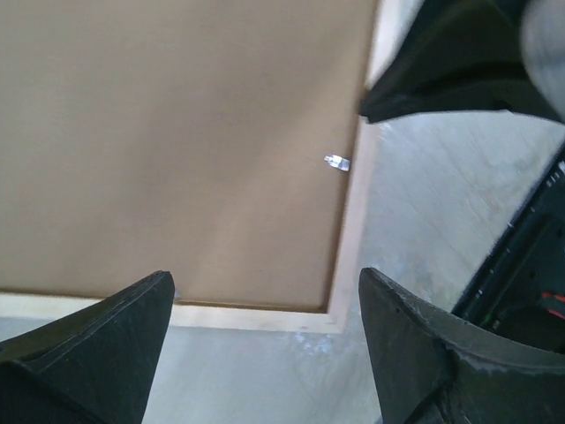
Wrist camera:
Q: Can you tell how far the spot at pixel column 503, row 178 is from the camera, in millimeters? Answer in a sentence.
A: From where the picture was taken, the spot at pixel column 503, row 178 is about 301 mm away.
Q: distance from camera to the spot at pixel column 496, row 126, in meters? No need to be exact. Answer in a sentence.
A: The spot at pixel column 496, row 126 lies at roughly 0.29 m from the camera.
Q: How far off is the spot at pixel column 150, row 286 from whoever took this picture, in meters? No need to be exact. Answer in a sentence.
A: The camera is separated from the spot at pixel column 150, row 286 by 0.12 m.
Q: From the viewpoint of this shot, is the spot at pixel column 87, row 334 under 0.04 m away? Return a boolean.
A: False
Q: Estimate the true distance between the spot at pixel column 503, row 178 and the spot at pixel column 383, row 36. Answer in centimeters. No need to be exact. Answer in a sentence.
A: The spot at pixel column 383, row 36 lies at a distance from the spot at pixel column 503, row 178 of about 15 cm.
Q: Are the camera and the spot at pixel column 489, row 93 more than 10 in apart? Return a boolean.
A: False
